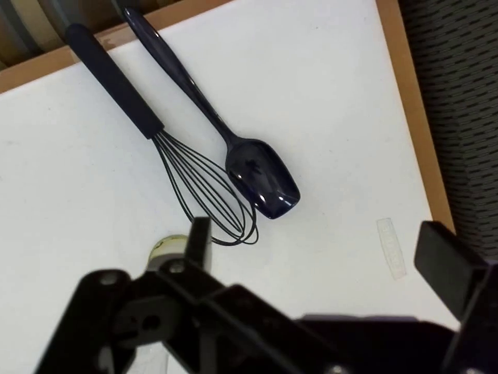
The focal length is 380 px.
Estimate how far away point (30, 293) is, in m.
0.426
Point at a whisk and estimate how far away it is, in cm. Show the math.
Location: (197, 177)
Edges: (67, 28), (247, 244)
Size in the image = √((247 - 67)² + (244 - 28)²) = 281 px
Real size ≈ 27.7 cm
Depth = focal length · real size / size in the image = 380 · 27.7 / 281 = 37.5 cm
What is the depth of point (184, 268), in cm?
11.3
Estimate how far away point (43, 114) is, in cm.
38.4
